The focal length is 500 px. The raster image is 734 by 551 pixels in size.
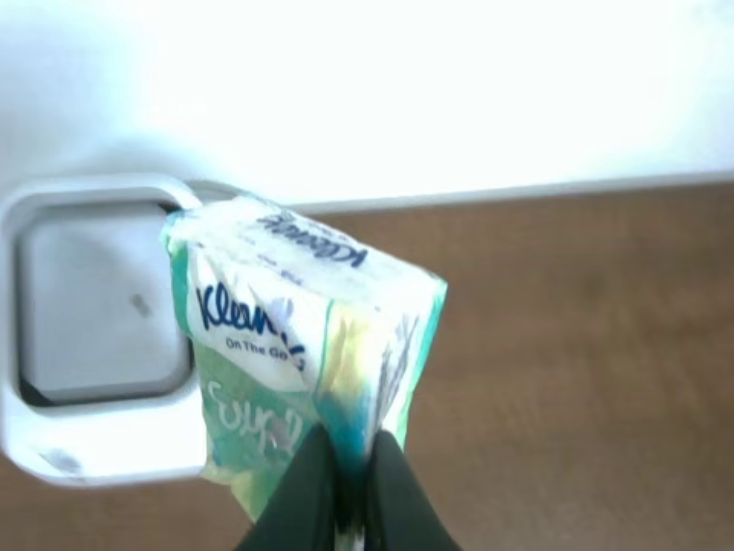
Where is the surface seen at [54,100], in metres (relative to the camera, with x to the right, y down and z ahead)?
(-0.145, -0.081, 0.222)

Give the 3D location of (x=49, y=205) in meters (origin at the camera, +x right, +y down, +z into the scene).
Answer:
(-0.131, -0.029, 0.199)

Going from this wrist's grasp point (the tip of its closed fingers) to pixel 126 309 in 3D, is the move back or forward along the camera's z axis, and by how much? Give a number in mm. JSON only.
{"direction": "forward", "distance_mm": 105}

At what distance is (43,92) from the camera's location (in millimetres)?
219

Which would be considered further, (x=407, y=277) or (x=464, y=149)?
(x=464, y=149)

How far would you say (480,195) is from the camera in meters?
0.332

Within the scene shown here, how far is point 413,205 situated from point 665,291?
16.6cm

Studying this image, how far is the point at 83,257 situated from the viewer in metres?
0.199

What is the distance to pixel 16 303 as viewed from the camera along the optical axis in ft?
0.640

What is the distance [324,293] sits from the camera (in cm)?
7.2

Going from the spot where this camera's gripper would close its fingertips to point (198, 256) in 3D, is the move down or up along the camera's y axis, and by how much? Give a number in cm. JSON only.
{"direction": "up", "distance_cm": 3.8}

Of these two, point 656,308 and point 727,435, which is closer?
point 727,435

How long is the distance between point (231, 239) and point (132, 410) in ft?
0.463

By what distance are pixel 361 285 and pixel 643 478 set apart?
0.864 feet

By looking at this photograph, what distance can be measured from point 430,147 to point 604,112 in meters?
0.103

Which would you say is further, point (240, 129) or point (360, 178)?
point (360, 178)

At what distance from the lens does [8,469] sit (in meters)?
0.237

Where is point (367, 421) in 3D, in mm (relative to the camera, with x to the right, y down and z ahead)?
(0, 21, 73)

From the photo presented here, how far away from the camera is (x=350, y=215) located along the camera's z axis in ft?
1.036

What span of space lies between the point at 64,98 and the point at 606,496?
33.0cm

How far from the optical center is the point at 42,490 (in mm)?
235

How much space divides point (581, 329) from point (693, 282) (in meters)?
0.087

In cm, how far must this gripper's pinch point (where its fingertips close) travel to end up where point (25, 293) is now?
17.1

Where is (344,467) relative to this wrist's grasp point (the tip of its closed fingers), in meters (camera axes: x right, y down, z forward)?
(0.000, -0.005, -0.019)

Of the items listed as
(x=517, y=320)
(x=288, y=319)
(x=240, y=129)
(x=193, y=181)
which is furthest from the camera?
(x=517, y=320)

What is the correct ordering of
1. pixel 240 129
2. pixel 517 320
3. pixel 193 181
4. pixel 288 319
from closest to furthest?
pixel 288 319 < pixel 240 129 < pixel 193 181 < pixel 517 320

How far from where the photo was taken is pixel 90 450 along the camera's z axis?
7.76 inches
